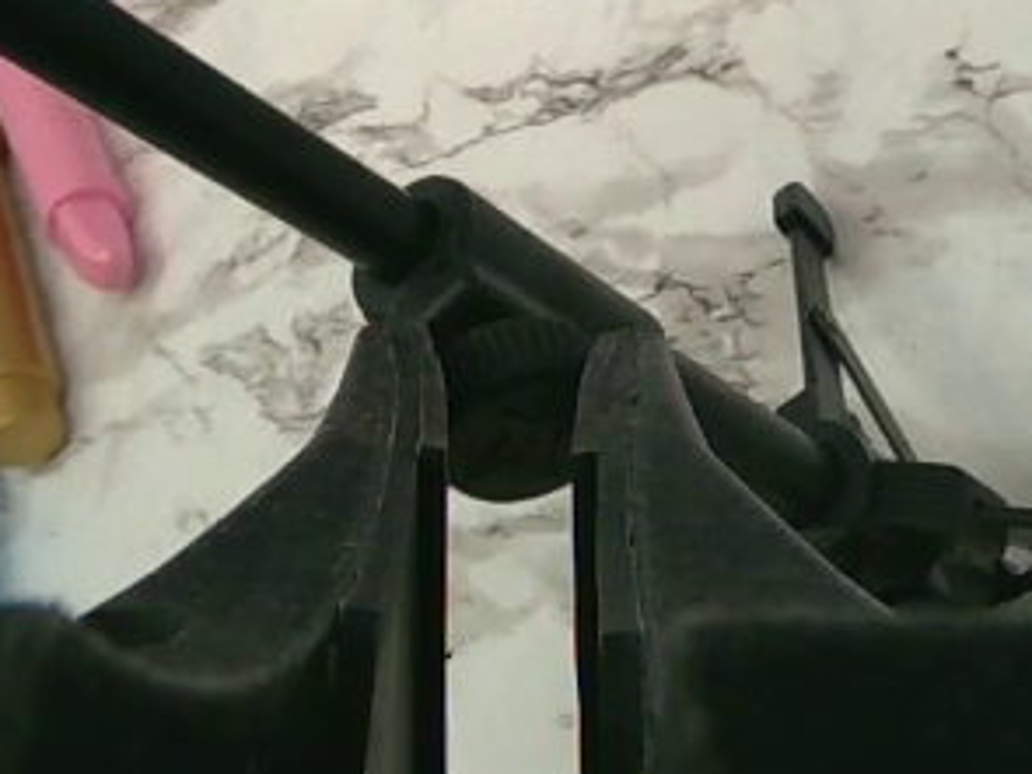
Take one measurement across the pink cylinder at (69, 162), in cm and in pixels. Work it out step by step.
True span ~ 3.6 cm
Endpoints: (23, 180), (115, 145)
Apparent span = sqrt((115 - 23)**2 + (180 - 145)**2) = 98 px
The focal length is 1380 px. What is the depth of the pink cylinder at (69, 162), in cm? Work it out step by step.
Depth = focal length * true span / apparent span = 1380 * 3.6 / 98 = 50.7 cm
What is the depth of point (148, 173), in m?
0.526
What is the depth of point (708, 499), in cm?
9.5
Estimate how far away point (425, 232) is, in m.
0.159
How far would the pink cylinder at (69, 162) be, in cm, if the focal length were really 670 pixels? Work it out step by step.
Depth = focal length * true span / apparent span = 670 * 3.6 / 98 = 24.6 cm
